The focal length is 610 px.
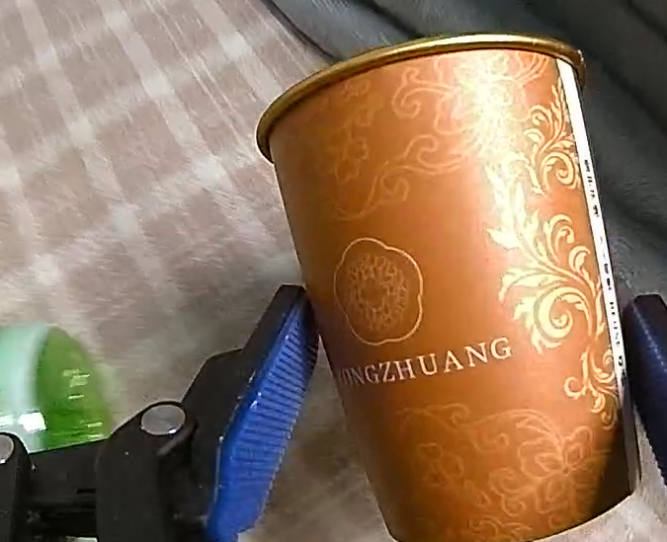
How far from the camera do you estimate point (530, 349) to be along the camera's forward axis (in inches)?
3.37

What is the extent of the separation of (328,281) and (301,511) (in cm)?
12.4

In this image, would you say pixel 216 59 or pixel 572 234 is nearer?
pixel 572 234

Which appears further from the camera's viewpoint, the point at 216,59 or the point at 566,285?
the point at 216,59

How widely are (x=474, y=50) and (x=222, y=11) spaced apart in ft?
0.648

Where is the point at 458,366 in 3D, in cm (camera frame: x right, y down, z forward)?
(1.8, 1.4, 8.8)

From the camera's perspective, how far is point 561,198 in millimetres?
88

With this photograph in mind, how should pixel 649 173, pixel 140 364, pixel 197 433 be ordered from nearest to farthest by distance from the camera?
pixel 197 433 → pixel 649 173 → pixel 140 364

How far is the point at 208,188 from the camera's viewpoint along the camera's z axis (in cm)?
22.7

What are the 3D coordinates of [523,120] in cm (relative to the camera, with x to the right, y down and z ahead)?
(2.8, -2.2, 8.6)

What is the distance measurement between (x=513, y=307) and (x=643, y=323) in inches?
1.18

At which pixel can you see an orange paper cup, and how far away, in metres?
[470,305], 0.087 metres

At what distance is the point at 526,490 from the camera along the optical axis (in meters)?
0.087

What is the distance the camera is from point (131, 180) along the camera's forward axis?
229 mm

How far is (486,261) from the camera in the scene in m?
0.086

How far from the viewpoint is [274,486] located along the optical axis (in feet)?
0.651

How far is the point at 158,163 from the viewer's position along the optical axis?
9.09 inches

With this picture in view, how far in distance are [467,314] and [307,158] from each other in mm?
37
